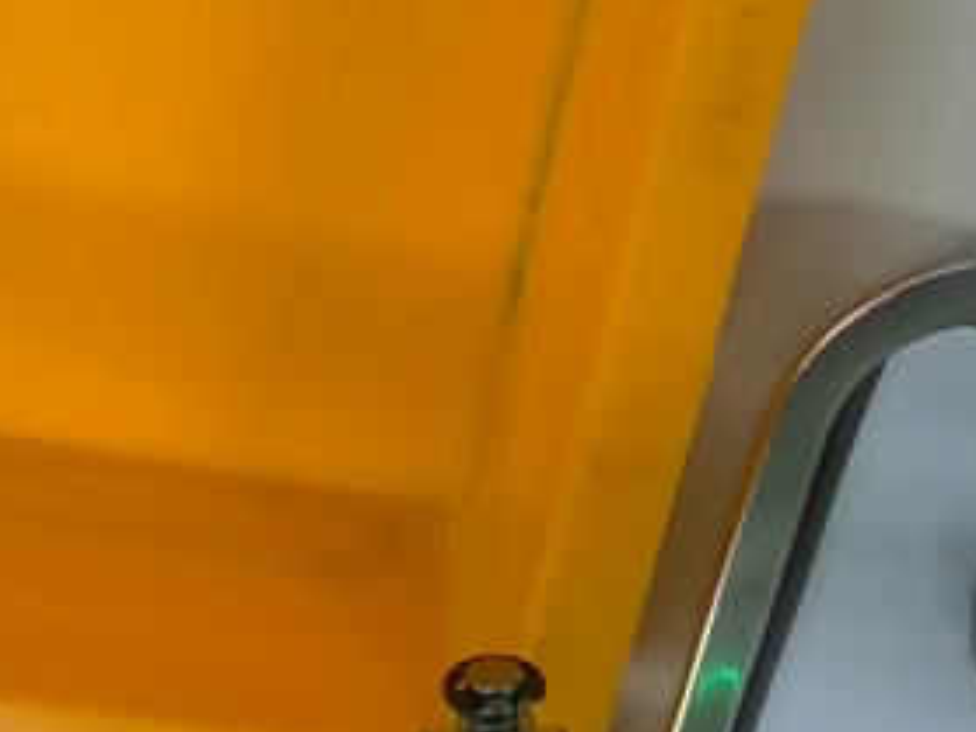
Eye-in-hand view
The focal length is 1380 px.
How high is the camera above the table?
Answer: approx. 24.1 cm
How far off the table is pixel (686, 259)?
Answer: approx. 6.8 cm
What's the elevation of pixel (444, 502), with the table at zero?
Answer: approx. 0.0 cm
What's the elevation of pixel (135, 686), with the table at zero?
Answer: approx. 5.9 cm
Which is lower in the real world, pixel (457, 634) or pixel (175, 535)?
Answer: pixel (175, 535)
